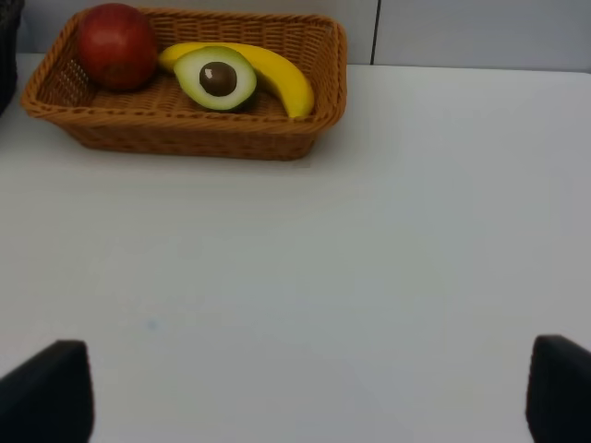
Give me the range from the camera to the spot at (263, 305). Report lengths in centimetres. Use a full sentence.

Measured from the camera, the spot at (263, 305) is 43.9 cm away.

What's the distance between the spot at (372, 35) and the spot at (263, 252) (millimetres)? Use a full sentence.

The spot at (263, 252) lies at a distance from the spot at (372, 35) of about 322 mm.

